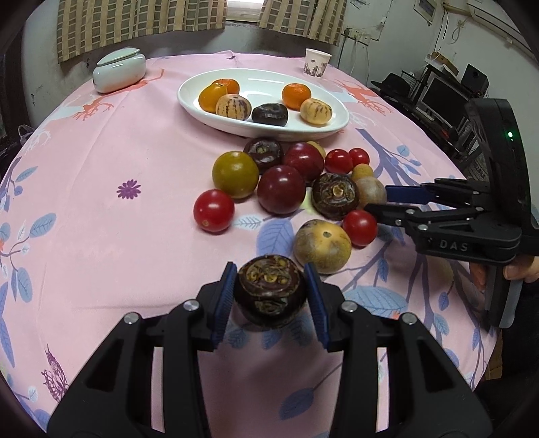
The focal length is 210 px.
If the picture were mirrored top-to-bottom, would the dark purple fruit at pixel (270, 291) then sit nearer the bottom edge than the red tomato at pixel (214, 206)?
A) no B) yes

A) no

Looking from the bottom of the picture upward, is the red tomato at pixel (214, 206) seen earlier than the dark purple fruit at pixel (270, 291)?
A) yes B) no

B) no

